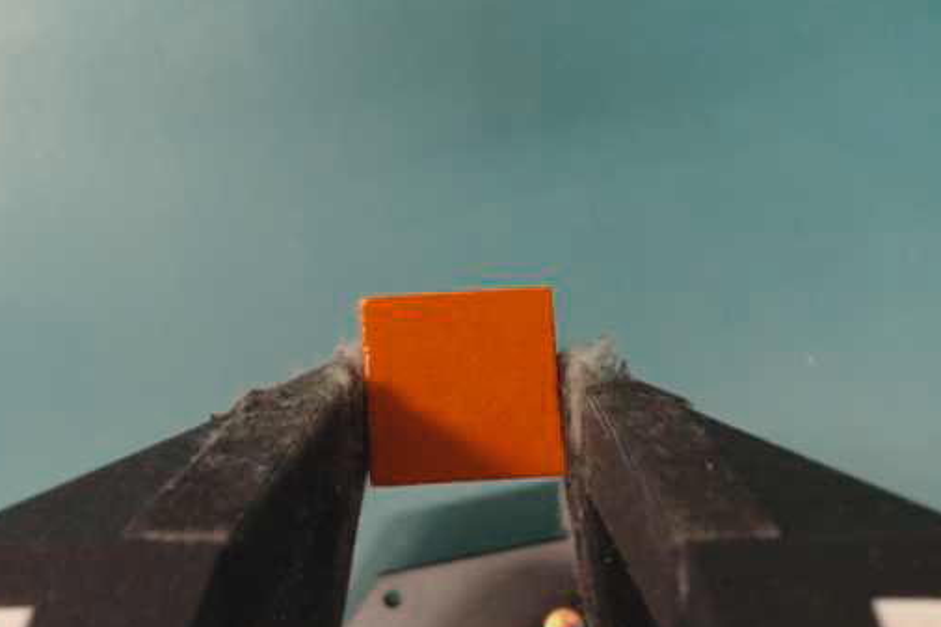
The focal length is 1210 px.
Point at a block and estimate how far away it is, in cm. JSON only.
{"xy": [463, 395], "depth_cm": 15.6}
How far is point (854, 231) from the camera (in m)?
0.348
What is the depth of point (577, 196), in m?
0.354
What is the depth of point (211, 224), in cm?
36.2
